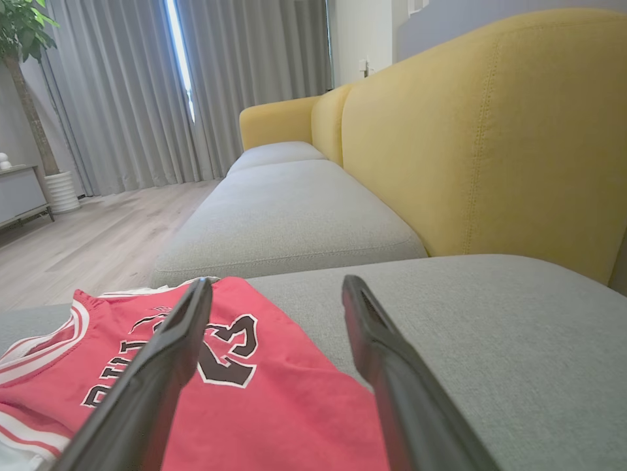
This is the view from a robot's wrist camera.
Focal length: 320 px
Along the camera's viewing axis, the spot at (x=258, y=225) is 68 cm out.
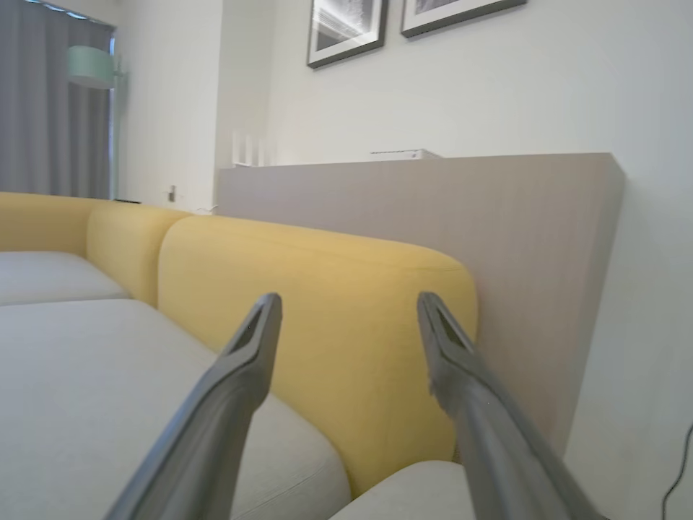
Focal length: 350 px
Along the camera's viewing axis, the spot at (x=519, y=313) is 73 cm out.
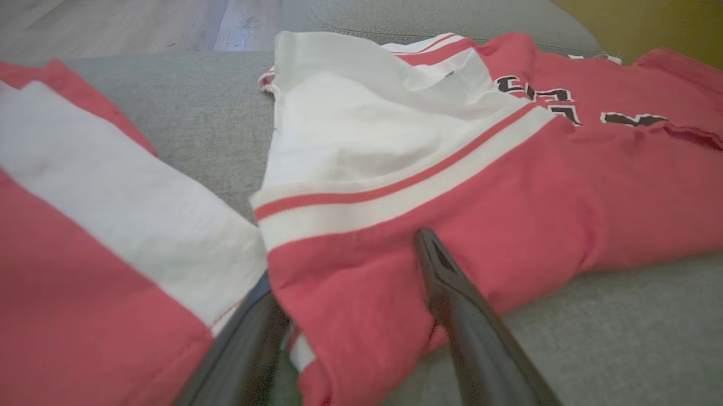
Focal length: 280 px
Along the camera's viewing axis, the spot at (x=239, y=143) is 12 cm out.
